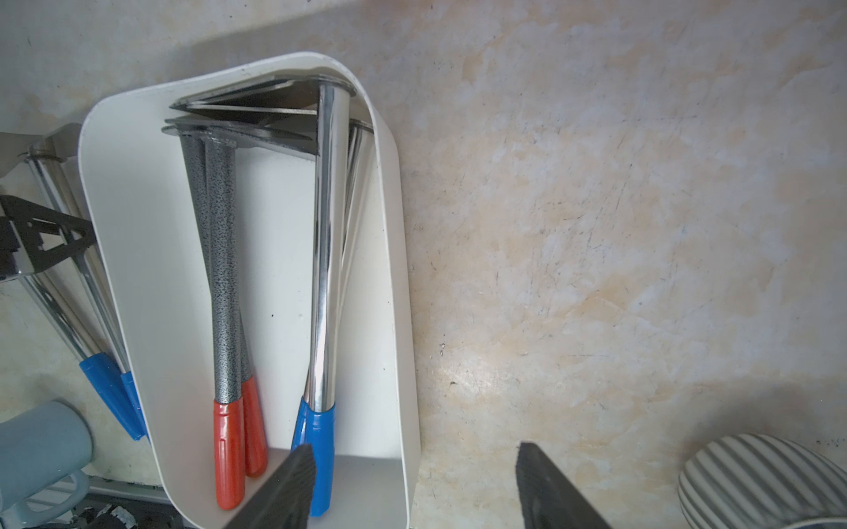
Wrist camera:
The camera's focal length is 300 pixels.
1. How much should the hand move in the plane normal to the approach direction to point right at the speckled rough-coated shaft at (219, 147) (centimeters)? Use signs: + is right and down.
-16.8, -6.7
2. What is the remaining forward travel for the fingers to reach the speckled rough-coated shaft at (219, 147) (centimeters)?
20.1
